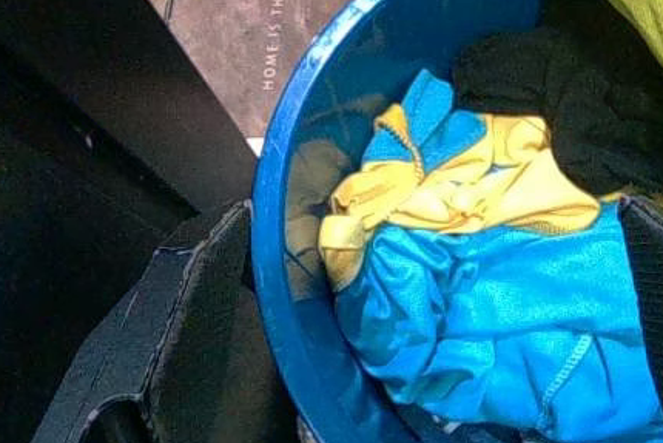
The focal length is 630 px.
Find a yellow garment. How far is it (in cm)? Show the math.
Location: (506, 181)
Edge pixels: (331, 206), (551, 151)
Size in pixels = √((551 - 331)² + (206 - 151)²) = 227 px
Real size ≈ 12.7 cm
Distance = focal length × real size / size in pixels = 630 × 12.7 / 227 = 35.2 cm
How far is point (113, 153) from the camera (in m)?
0.326
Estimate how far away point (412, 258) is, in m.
0.357
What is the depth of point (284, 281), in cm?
25.7
